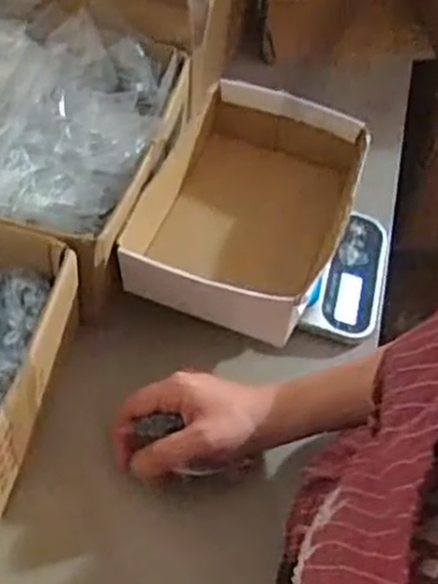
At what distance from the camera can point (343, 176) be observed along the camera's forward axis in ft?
2.479

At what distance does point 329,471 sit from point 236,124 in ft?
1.286

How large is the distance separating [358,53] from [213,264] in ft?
1.219

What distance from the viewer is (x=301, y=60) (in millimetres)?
889

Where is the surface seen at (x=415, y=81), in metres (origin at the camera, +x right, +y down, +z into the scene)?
(0.243, -0.262, 0.932)

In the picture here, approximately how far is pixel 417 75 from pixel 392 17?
0.082 meters

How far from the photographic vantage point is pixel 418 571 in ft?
0.889

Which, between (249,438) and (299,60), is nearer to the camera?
(249,438)

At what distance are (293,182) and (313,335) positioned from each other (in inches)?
6.58

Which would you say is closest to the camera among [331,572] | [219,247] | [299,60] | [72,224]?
[331,572]

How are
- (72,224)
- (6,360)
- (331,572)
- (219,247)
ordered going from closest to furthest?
1. (331,572)
2. (6,360)
3. (72,224)
4. (219,247)

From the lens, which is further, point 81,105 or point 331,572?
point 81,105

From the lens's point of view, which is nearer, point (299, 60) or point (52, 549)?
point (52, 549)

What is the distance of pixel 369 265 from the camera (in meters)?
0.718

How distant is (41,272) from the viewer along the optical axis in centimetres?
60.4

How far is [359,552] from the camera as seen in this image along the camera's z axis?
31.0cm

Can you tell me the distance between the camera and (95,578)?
583 mm

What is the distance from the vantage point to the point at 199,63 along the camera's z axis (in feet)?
2.327

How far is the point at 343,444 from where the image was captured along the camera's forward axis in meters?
0.517

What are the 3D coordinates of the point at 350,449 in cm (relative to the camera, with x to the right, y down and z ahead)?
(8.7, 10.4, 50.8)

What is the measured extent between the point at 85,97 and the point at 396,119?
439 millimetres

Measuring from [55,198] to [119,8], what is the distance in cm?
21.2

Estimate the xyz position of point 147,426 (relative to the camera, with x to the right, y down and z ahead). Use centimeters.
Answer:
(-5.5, 10.2, 57.4)
